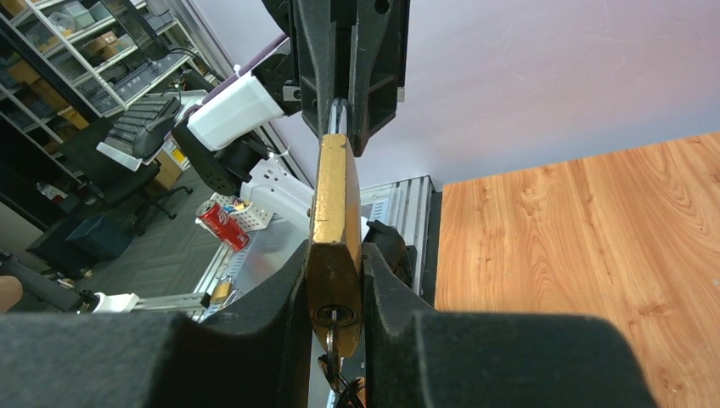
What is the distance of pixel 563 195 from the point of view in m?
0.640

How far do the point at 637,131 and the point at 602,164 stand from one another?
100 mm

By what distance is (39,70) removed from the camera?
355.6cm

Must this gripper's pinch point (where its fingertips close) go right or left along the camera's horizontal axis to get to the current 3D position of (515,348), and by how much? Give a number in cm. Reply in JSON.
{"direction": "right", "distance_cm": 2.0}

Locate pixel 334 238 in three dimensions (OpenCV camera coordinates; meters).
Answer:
(-0.006, 0.010, 0.096)

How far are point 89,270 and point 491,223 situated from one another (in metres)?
3.816

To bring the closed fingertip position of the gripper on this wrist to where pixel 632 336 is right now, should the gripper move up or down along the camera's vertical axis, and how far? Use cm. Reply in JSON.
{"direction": "down", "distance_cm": 14.5}

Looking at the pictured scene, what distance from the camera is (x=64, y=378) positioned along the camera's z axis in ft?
0.100

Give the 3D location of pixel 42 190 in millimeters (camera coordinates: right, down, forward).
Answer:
(-3333, -116, 3832)

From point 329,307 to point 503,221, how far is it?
614mm

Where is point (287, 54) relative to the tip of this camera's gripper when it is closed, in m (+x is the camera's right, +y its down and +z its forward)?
(-0.054, -0.147, 0.167)

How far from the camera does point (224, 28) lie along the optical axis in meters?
0.691

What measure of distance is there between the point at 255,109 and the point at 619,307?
0.516 m

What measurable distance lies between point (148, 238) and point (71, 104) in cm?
181.9

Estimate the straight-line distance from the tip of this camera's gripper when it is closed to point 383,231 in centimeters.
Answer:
41.0

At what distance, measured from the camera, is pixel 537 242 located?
0.595m

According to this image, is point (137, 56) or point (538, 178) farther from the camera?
point (137, 56)

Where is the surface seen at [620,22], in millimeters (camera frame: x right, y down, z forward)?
(411, -279, 564)

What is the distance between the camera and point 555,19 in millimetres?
579

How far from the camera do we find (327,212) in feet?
0.336

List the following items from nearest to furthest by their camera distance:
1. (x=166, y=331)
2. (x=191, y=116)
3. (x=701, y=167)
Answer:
(x=166, y=331) < (x=191, y=116) < (x=701, y=167)

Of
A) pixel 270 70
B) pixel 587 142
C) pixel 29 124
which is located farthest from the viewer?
pixel 29 124

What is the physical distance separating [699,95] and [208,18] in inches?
34.48

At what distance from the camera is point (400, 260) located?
1.884ft

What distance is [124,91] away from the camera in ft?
12.702

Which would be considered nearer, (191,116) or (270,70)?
(270,70)

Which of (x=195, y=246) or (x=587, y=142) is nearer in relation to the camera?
(x=587, y=142)
